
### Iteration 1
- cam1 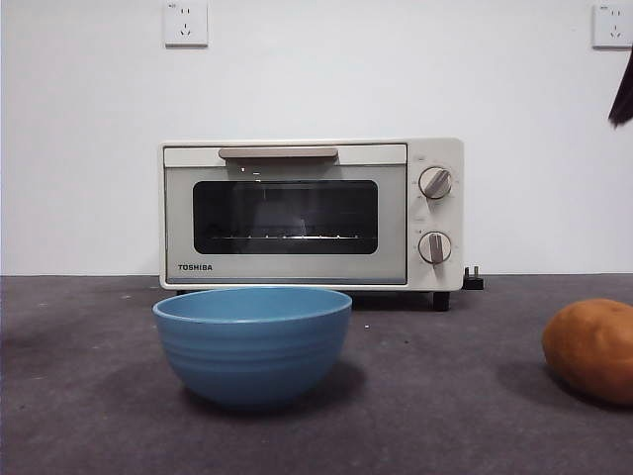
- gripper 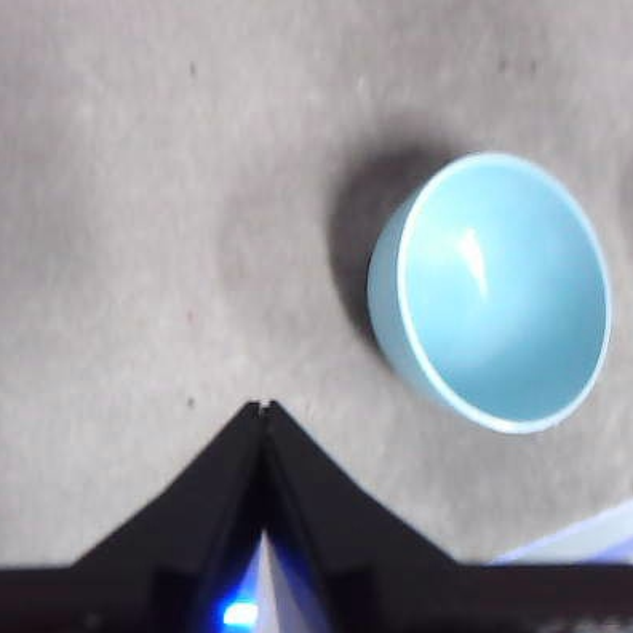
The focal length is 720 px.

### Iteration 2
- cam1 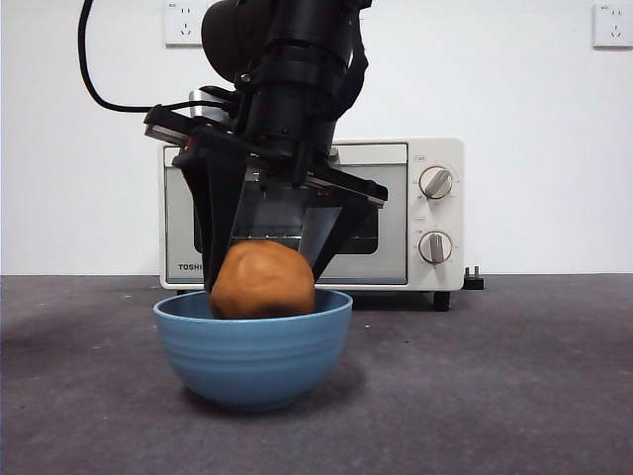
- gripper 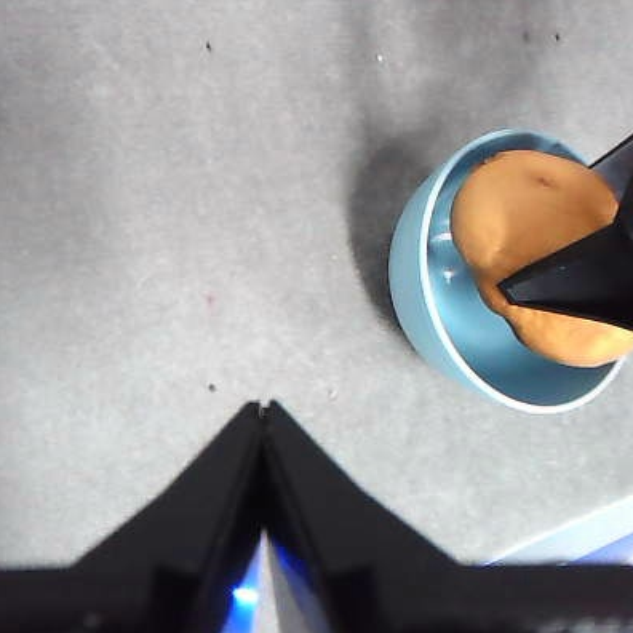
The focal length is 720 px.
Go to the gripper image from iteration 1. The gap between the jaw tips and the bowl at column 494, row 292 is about 0.278 m.
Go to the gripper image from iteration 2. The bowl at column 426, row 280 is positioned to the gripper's right.
